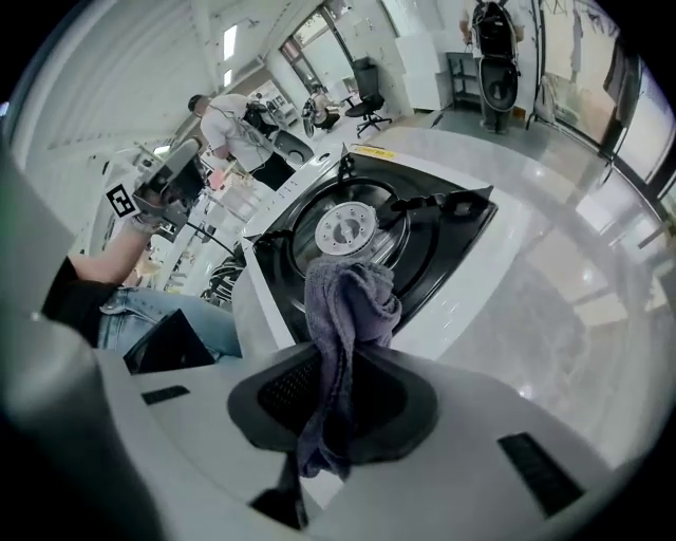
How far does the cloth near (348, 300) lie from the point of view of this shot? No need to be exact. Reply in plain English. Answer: 8 cm.
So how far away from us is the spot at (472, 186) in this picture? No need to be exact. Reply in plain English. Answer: Roughly 12 cm.
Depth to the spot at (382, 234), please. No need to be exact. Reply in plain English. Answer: About 15 cm.
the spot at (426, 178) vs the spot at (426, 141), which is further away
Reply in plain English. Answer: The spot at (426, 141) sits farther back.
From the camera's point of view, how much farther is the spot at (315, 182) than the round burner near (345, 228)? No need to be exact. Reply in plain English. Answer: Looks like 5 cm.
